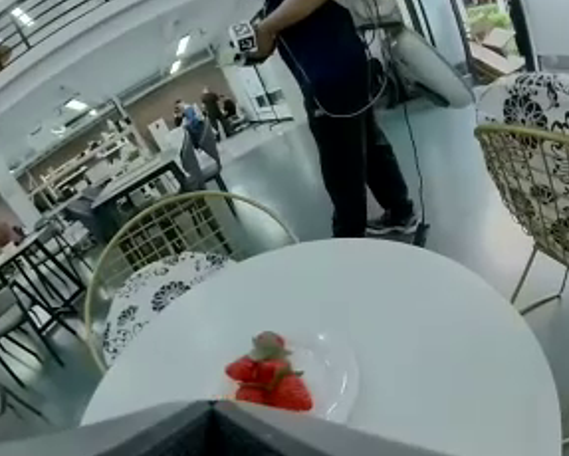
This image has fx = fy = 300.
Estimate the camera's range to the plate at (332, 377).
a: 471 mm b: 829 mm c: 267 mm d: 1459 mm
c
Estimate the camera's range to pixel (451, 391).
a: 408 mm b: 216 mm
b
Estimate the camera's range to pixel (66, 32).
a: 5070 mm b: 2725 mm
b
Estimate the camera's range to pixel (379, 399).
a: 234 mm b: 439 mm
a
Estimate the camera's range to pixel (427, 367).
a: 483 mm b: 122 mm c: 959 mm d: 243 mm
d
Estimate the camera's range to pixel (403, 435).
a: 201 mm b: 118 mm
a
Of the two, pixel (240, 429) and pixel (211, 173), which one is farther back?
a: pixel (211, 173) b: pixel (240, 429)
a
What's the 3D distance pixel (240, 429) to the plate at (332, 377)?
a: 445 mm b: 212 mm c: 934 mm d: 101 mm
b
